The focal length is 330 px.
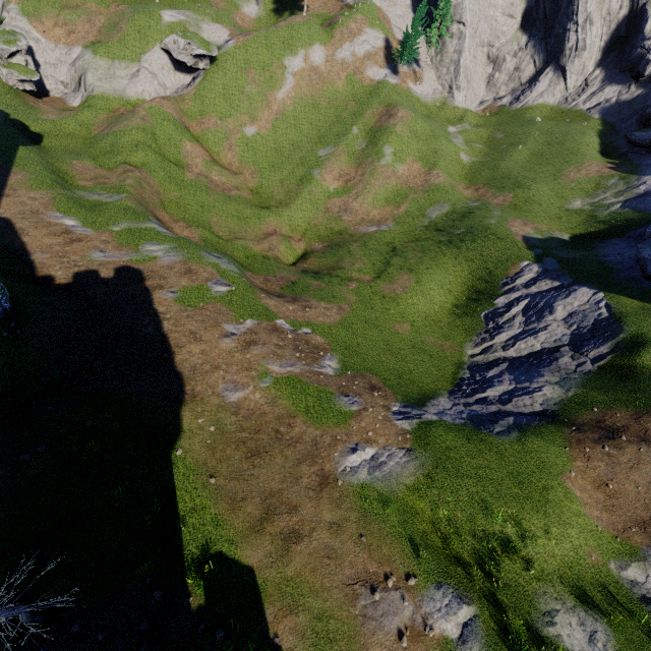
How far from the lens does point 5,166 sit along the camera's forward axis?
29547mm

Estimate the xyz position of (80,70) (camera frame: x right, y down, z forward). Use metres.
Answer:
(-32.74, -34.10, 43.56)

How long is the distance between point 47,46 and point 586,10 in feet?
259

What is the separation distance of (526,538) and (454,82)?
6955 cm

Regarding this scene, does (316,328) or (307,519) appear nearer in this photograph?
(307,519)

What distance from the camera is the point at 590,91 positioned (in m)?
53.3

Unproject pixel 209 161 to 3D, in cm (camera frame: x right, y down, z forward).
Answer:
(-1564, -2206, 4372)

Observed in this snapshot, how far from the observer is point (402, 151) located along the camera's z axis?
48.2 m

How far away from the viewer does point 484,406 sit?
23.2 m

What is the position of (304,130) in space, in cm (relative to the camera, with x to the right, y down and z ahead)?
(-322, -3003, 5019)

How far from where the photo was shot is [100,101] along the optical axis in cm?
4272

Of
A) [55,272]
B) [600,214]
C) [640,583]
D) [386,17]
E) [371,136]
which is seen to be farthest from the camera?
[386,17]

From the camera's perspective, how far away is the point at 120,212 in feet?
96.3

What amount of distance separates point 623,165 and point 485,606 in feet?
189

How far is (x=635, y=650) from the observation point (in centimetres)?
1249

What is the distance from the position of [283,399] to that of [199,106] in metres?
47.5

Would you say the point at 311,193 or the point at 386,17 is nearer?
the point at 311,193

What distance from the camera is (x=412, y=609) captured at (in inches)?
488

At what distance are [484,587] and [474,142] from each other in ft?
200

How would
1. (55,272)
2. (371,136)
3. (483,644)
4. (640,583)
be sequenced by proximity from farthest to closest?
1. (371,136)
2. (55,272)
3. (640,583)
4. (483,644)

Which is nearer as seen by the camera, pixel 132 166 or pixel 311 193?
pixel 132 166

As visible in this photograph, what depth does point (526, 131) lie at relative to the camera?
5272cm

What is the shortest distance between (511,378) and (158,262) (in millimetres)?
29015
